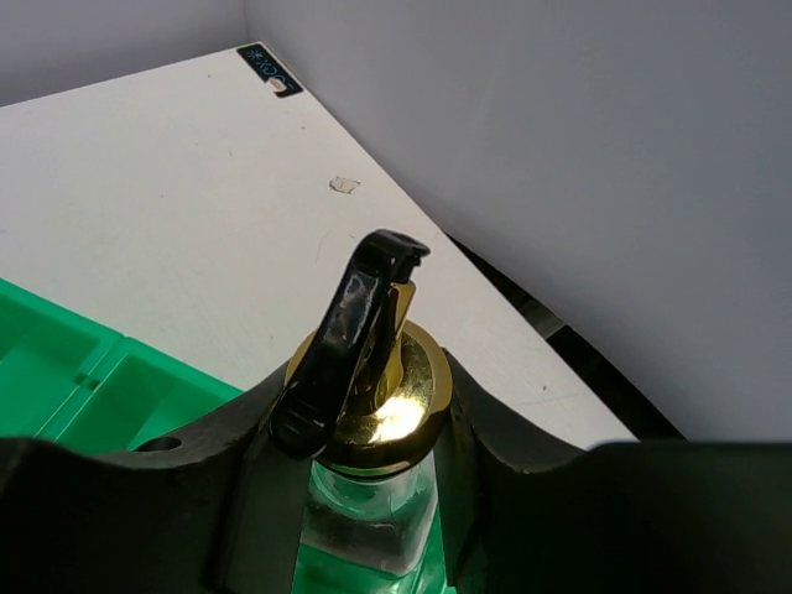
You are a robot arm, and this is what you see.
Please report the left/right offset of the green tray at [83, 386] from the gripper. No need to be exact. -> 0.18 m to the left.
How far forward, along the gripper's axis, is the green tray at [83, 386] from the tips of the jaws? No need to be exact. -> 0.06 m.
